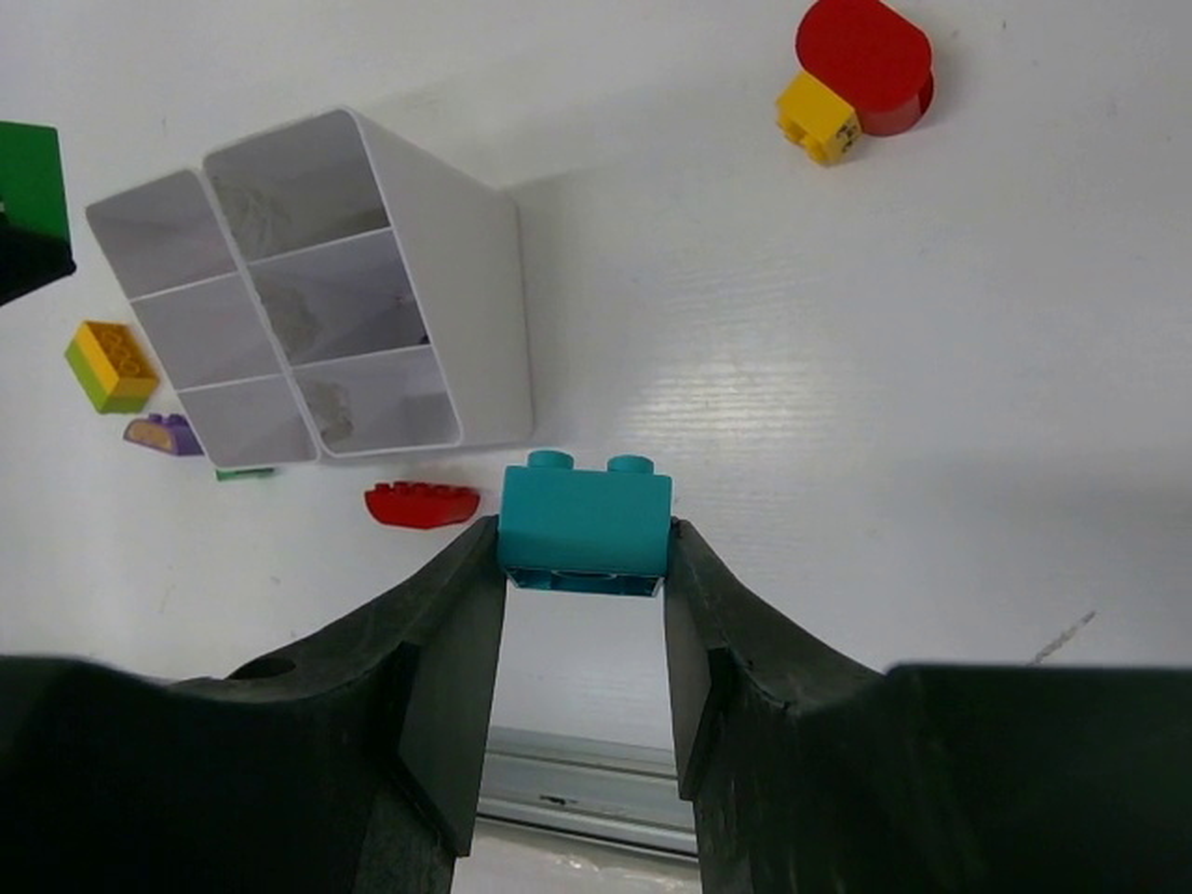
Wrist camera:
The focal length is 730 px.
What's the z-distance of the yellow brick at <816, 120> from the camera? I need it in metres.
Around 0.321 m.

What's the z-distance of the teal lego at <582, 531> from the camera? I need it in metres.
Around 0.134 m.

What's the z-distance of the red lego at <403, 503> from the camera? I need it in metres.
Around 0.426 m.

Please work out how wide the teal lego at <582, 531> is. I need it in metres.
Around 0.031 m across.

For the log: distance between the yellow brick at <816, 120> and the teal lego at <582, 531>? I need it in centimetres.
It comes to 26.3 cm.

